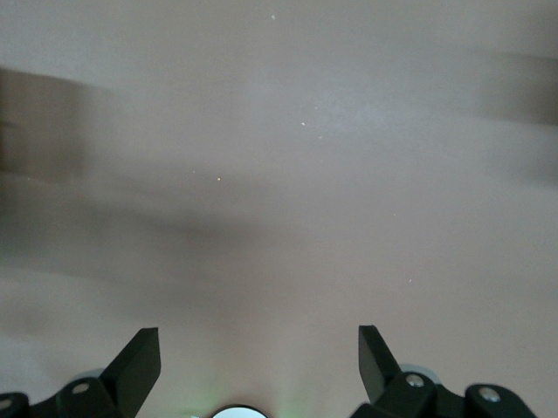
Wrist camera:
point <244, 363> depth: 0.667 m
point <484, 75> distance from lens: 0.534 m
range to point <201, 51>: 0.546 m
camera depth of point <231, 54>: 0.545 m
point <131, 387> depth: 0.121 m
